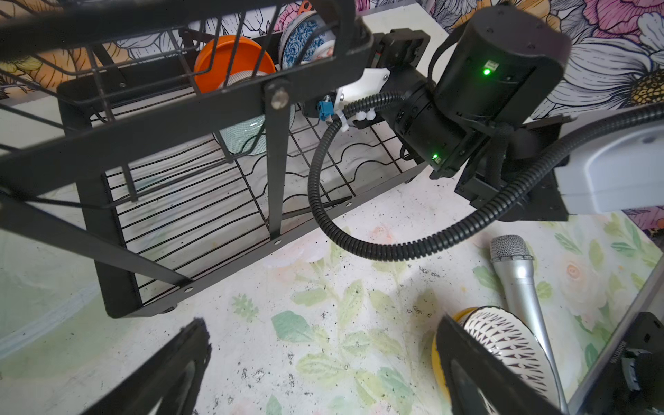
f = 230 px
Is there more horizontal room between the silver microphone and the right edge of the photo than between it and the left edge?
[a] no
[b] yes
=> a
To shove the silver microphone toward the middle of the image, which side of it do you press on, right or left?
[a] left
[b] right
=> b
